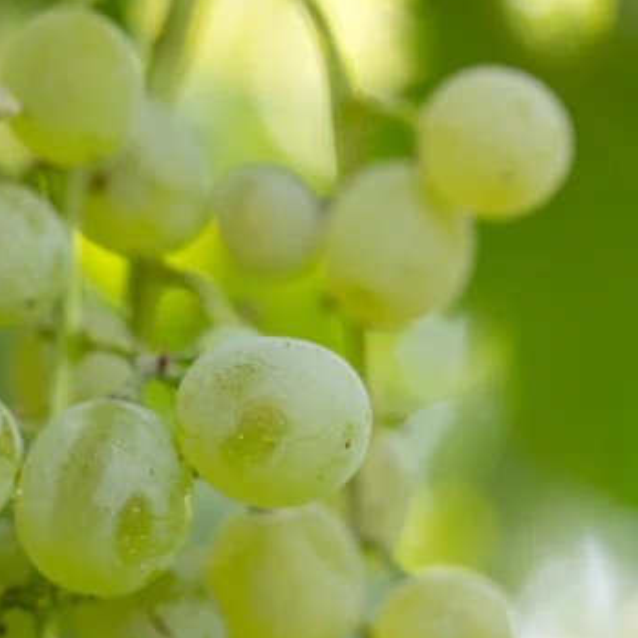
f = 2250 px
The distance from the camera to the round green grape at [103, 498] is twenty-one centimetres.
